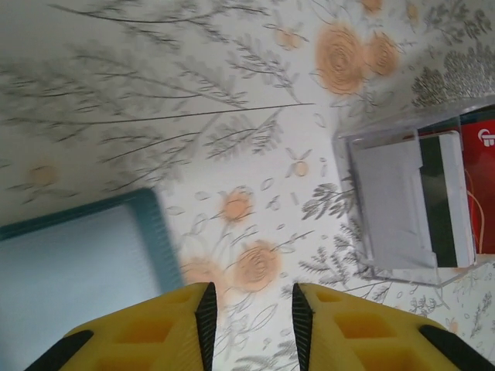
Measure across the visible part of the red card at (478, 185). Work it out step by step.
Real size: about 8.1 cm
Edge pixels: (478, 122), (478, 253)
Apparent size = 253 - 122 = 131 px
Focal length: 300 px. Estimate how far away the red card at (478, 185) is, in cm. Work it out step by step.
Depth = focal length * real size / apparent size = 300 * 8.1 / 131 = 18.5 cm
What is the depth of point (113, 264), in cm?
13.3
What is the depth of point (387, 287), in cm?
23.1
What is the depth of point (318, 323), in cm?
6.6
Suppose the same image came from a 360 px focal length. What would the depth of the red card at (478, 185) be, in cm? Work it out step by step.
Depth = focal length * real size / apparent size = 360 * 8.1 / 131 = 22.3 cm
